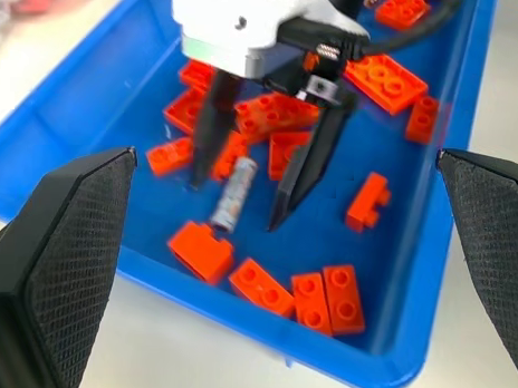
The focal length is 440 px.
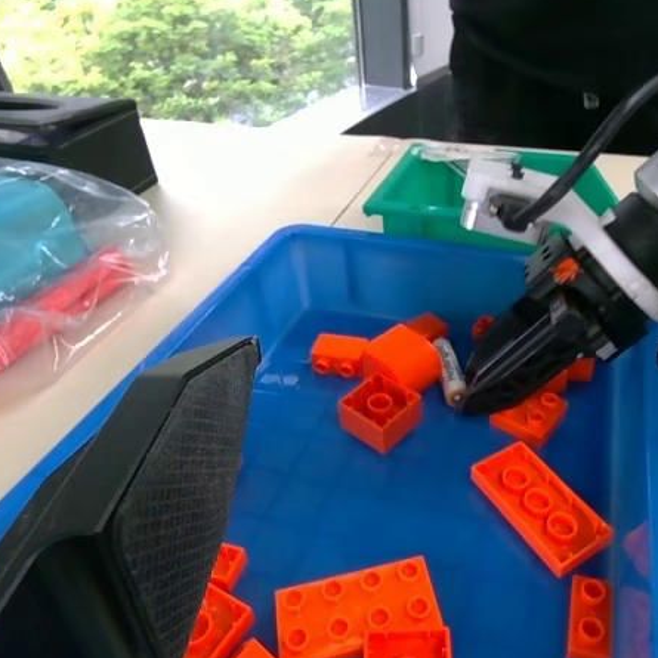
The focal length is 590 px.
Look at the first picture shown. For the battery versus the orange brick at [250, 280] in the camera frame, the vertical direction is up.
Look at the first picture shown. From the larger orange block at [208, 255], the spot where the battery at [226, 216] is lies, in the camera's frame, 8 mm to the right, 16 mm up and 16 mm forward.
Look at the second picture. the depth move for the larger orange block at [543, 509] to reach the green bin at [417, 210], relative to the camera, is farther
